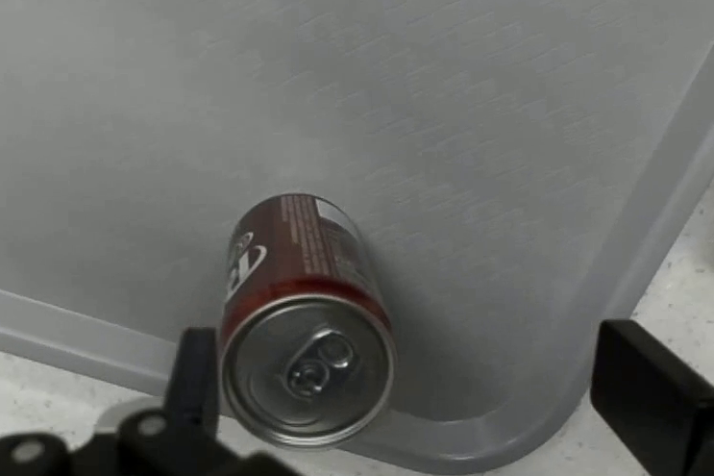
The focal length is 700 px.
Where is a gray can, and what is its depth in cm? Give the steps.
Pixel: (308, 349)
Opposite edges: (222, 321), (388, 321)
Span in the image = 388 - 222 = 166 px
Physical span ~ 5.0 cm
Distance from the camera = focal length * physical span / span in the image = 700 * 5.0 / 166 = 21.1 cm
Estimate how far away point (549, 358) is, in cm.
32.8
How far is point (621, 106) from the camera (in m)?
0.288
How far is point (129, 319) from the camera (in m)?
0.320
